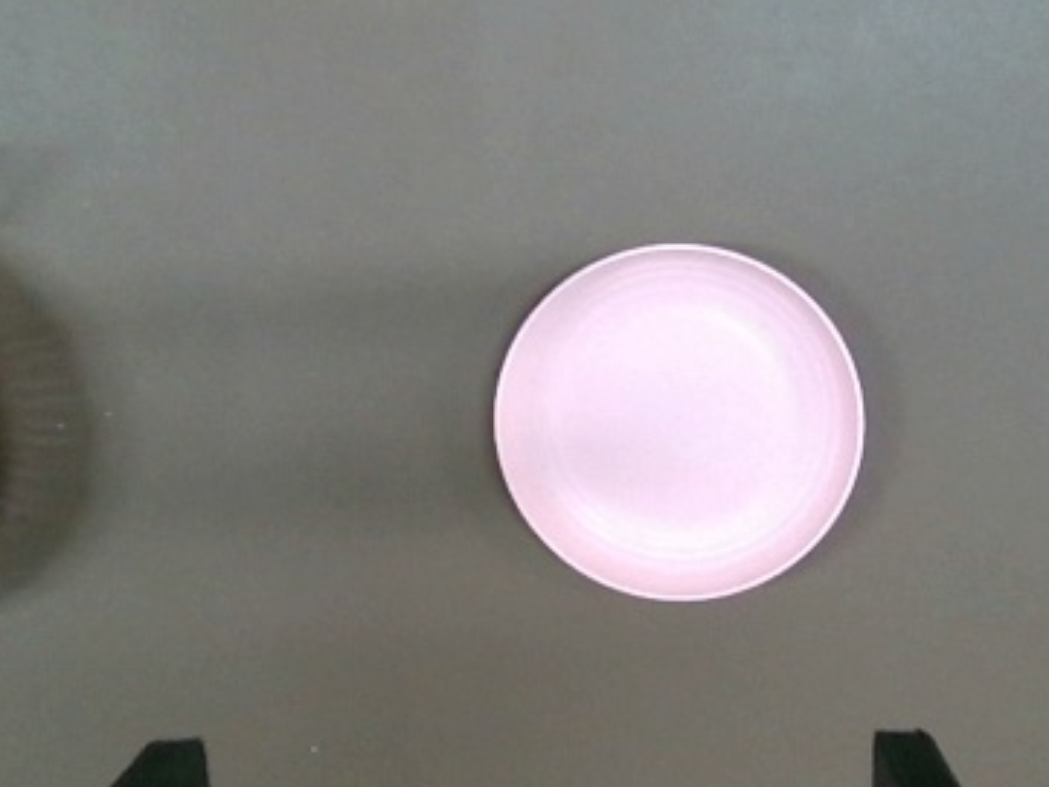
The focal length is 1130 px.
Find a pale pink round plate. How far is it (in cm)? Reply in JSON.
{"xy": [675, 419], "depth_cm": 61.0}
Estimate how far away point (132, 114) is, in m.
0.62
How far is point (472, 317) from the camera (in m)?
0.62
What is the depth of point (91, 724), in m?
0.70
